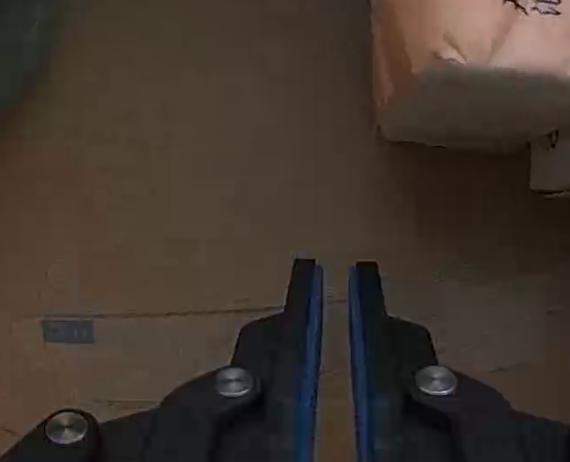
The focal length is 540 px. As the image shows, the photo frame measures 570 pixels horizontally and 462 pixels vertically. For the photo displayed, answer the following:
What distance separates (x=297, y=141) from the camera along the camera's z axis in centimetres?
16.2

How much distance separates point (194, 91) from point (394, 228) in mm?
75

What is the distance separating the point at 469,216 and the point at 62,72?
0.14 meters

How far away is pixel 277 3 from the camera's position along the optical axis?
0.525 feet

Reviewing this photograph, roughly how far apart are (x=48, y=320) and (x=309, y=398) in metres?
0.12

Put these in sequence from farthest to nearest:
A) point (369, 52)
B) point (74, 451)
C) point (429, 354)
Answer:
1. point (369, 52)
2. point (429, 354)
3. point (74, 451)

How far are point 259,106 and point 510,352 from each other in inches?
4.37

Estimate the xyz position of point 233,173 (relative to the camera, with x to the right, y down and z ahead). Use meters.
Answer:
(-0.016, -0.017, 0.164)

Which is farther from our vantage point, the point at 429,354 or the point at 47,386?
the point at 47,386

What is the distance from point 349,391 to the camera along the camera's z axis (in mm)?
165

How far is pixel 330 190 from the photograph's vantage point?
0.531 ft

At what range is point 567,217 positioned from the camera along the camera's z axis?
0.15 m

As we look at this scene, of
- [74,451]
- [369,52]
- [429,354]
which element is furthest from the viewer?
[369,52]

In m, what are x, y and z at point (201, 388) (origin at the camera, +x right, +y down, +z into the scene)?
(-0.014, 0.026, 0.084)

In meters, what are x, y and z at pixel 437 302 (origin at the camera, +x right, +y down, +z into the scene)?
(0.046, 0.023, 0.161)

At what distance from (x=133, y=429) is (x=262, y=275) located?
89mm

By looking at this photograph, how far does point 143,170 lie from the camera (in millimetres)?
167

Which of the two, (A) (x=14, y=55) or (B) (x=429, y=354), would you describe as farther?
(A) (x=14, y=55)

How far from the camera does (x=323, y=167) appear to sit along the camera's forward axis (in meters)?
0.16

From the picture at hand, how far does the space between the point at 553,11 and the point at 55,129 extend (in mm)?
154

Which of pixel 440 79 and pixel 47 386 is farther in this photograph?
pixel 47 386

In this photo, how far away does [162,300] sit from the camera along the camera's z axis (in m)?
0.17

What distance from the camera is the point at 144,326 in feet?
0.56
